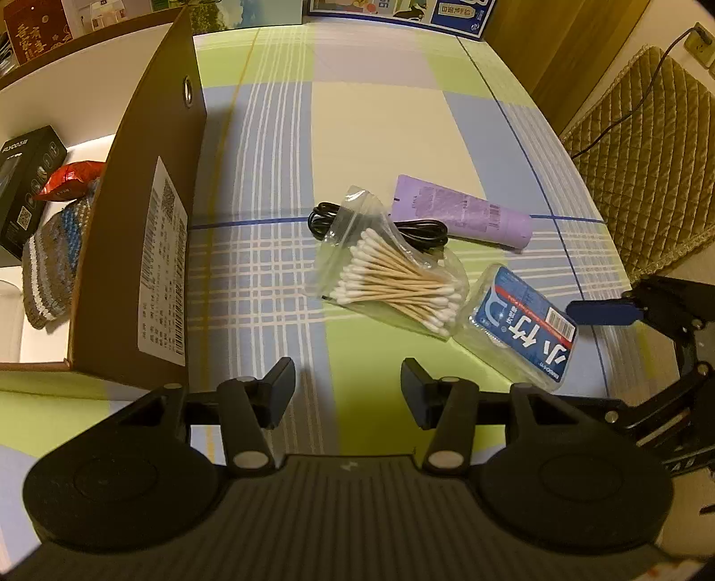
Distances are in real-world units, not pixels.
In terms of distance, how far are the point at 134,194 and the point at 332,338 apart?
5.37 inches

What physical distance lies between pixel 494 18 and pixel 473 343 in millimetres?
629

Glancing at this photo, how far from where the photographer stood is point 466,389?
92 millimetres

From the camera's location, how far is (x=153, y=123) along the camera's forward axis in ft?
0.43

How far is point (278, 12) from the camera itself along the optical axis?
0.33 m

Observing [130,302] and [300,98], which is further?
[300,98]

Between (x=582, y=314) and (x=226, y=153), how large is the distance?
30.3 cm

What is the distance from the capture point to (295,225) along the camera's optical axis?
22.7cm

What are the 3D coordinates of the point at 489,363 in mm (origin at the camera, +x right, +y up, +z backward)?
(93, -53, -201)

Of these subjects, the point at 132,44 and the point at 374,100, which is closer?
the point at 132,44

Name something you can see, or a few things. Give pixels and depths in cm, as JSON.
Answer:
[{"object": "brown cardboard box", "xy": [134, 250], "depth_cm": 11.6}, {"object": "checked tablecloth", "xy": [376, 121], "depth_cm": 28.1}]

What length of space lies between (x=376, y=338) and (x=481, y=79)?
36.5 centimetres

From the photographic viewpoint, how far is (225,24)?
32.1cm

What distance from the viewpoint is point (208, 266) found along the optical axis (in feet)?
0.68

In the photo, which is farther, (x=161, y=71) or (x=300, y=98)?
(x=300, y=98)

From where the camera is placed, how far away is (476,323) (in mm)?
186

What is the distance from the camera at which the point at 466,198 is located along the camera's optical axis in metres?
0.23

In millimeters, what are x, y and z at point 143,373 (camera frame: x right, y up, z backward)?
(-83, -37, -113)
